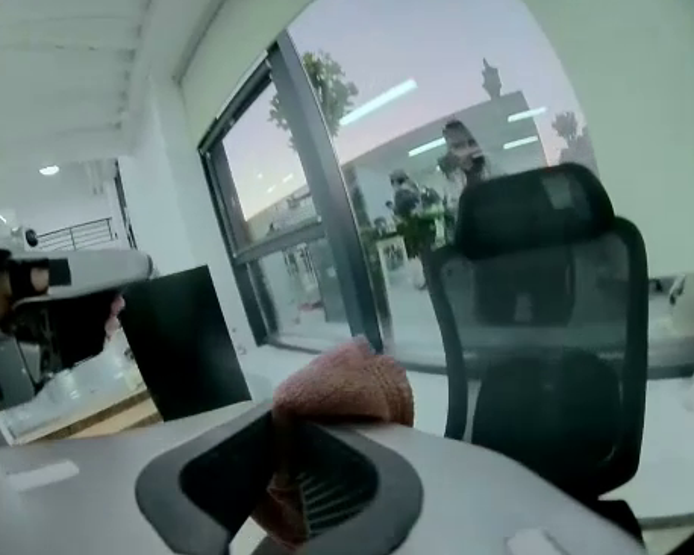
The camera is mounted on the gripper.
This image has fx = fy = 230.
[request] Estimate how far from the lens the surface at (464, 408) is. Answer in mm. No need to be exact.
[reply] The depth is 454 millimeters.
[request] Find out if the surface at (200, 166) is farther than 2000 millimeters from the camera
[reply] nope
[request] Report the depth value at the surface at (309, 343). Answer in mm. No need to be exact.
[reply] Depth: 1379 millimeters.
